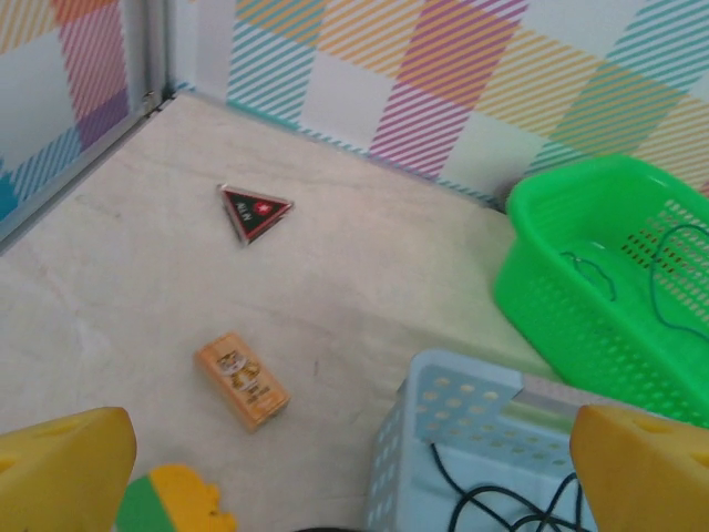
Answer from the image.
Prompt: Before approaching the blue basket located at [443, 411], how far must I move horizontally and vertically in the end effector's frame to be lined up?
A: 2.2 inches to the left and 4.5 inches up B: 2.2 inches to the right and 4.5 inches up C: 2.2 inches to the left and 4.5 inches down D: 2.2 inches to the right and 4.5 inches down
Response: D

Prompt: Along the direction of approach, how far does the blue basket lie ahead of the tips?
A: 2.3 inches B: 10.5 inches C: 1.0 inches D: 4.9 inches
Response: D

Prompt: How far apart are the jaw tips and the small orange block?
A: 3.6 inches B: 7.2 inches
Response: B

